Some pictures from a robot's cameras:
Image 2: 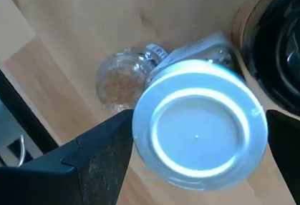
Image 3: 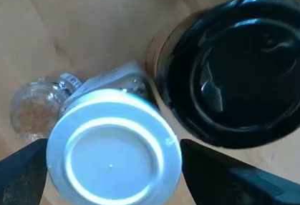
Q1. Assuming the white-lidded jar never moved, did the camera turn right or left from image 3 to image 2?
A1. left

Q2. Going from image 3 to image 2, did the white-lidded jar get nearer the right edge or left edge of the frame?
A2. right edge

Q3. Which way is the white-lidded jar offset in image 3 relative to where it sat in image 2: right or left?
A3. left

